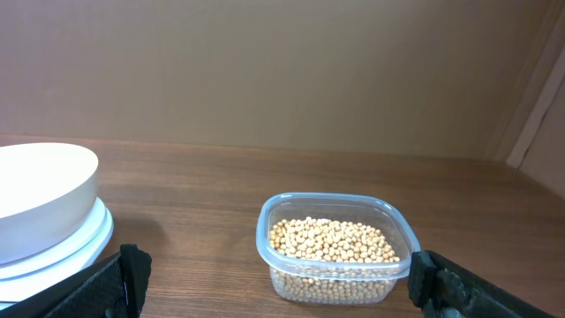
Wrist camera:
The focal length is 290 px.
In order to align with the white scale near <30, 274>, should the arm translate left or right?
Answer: left
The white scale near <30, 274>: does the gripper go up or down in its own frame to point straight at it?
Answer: down
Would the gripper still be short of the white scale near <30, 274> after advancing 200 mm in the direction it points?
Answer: no
